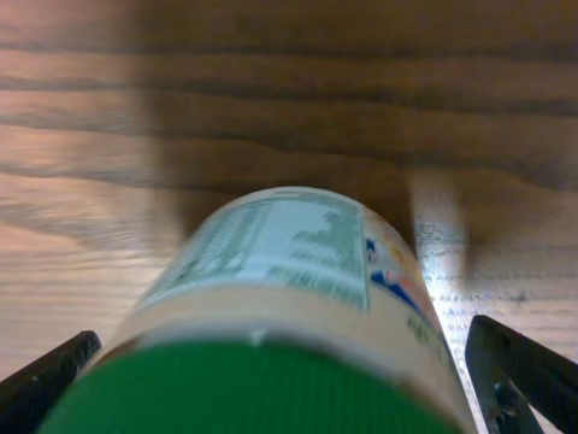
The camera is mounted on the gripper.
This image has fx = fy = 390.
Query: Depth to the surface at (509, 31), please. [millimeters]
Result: 83 mm
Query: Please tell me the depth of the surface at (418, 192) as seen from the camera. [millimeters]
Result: 98 mm
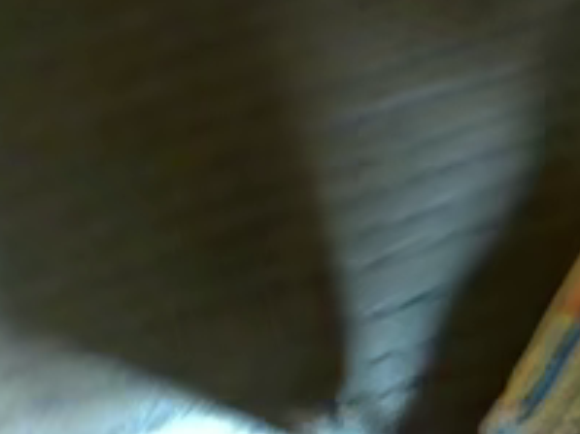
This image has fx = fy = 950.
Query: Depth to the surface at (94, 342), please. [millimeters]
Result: 105 mm
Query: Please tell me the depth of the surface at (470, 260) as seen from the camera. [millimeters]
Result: 102 mm
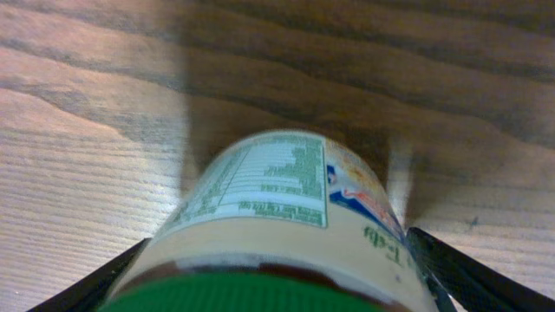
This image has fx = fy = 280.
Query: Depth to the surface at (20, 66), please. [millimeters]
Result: 94 mm
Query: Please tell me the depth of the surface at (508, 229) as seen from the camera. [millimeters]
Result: 96 mm
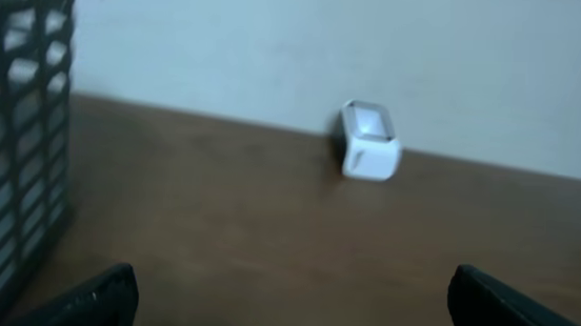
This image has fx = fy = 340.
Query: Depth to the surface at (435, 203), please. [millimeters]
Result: 555 mm
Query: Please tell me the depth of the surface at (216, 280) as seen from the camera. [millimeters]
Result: 329 mm
